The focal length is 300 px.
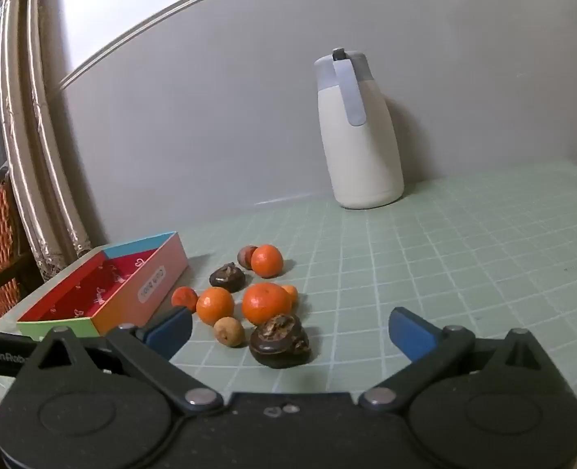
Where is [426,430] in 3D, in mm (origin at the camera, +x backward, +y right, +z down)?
(-43, 25, 36)

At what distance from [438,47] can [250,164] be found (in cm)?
47.3

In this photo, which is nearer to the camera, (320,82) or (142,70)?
(320,82)

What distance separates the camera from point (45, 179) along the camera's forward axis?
2.290ft

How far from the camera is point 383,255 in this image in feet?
1.100

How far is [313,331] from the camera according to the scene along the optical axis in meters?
0.244

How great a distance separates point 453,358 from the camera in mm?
67

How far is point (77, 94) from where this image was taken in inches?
26.69

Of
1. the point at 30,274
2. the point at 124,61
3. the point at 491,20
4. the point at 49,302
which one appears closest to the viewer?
the point at 49,302

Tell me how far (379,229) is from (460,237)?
0.387 feet

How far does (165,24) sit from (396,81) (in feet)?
1.805

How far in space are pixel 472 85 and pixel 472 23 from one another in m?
0.145

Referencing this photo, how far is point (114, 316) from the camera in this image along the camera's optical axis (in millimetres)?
264

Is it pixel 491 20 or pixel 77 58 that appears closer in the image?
pixel 491 20

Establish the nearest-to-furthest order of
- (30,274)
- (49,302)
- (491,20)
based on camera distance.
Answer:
(49,302)
(491,20)
(30,274)

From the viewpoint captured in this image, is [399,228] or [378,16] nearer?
[399,228]

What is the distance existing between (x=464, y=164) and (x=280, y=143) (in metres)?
0.389

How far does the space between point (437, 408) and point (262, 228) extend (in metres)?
0.508

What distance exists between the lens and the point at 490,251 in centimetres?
27.1

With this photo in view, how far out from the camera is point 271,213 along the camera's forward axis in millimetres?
625

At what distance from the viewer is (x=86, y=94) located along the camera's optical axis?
2.206ft

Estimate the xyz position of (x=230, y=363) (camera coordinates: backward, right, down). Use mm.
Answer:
(-227, -47, 104)

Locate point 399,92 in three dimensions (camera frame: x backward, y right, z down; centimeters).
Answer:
(-52.4, 21.7, -27.8)
